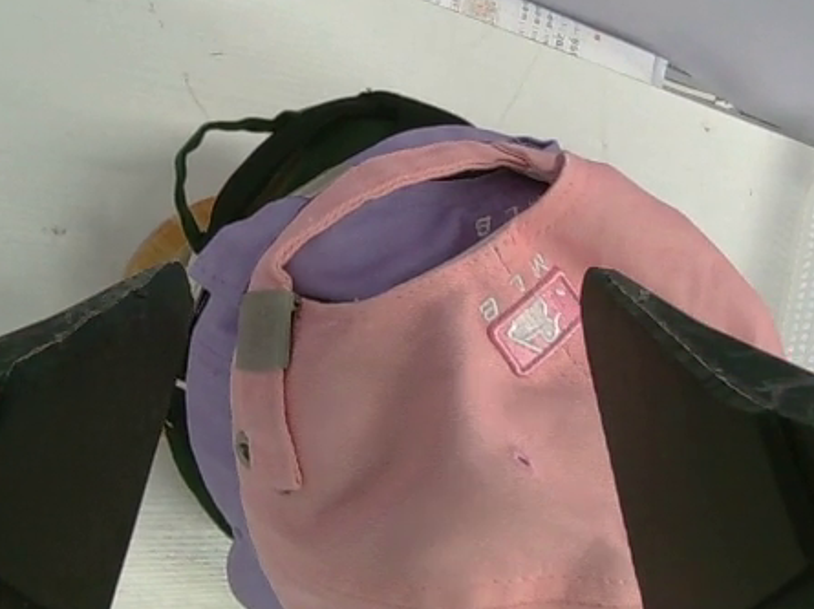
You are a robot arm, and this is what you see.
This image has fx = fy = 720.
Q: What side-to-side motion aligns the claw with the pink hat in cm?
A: 1.0 cm right
